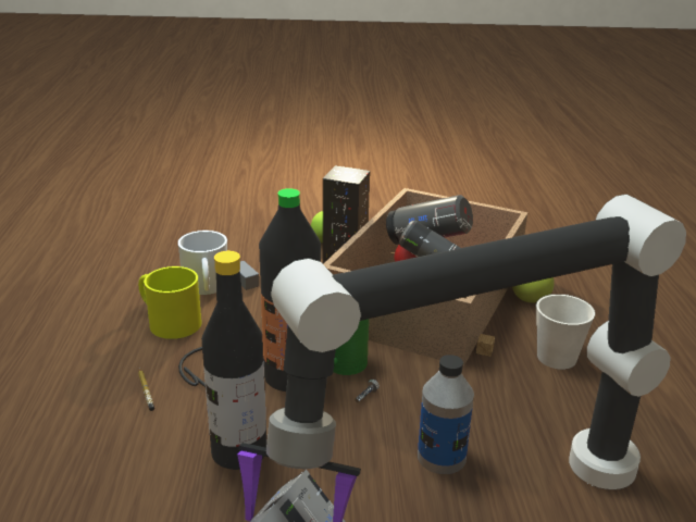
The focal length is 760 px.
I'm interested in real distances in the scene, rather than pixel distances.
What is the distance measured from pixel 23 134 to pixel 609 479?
1833mm

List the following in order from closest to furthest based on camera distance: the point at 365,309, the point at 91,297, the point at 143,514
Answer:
the point at 365,309
the point at 143,514
the point at 91,297

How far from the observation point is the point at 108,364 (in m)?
1.224

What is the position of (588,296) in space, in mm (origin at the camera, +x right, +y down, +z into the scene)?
(459, 67, 1438)

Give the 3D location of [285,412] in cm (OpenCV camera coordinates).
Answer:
(-6.4, 15.7, 79.1)

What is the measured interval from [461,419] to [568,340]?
1.000 ft

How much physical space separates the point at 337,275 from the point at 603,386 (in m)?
0.409

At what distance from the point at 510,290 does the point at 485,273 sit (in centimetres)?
68.3

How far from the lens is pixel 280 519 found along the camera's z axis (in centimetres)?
80.0

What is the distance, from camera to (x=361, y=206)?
4.746 ft

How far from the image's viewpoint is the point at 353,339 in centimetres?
117.9

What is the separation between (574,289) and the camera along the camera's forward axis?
1459mm

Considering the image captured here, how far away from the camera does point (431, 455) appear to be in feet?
3.316

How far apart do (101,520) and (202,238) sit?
0.627 meters

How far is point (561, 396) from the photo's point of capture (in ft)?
3.836

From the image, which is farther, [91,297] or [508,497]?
[91,297]

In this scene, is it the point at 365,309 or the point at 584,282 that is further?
the point at 584,282

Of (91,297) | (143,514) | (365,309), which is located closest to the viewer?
(365,309)

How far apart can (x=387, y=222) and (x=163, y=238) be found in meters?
0.502

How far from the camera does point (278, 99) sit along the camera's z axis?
2524mm

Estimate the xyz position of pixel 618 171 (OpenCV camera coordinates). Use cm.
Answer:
(72.3, -24.0, 201.9)

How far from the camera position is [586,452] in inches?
39.69
